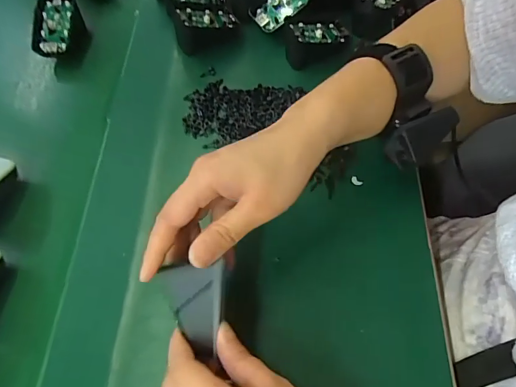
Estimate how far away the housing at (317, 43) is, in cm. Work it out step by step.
Endpoints: (284, 37), (350, 37)
Real span ≈ 7.0 cm
Span in pixels = 350 - 284 = 66 px
Focal length ≈ 380 px
Distance from the camera = focal length * real span / span in pixels = 380 * 7.0 / 66 = 40.3 cm
